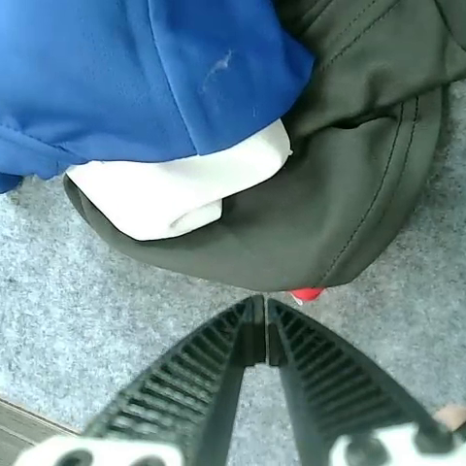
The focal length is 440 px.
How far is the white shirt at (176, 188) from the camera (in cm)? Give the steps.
True span: about 8.4 cm
Edge pixels: (97, 207), (281, 165)
Span in pixels = sqrt((281 - 97)^2 + (207 - 165)^2) = 189 px
Distance from the camera = focal length * true span / span in pixels = 440 * 8.4 / 189 = 19.6 cm
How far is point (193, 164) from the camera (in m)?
0.175
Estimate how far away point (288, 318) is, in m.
0.123
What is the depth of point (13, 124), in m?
0.164
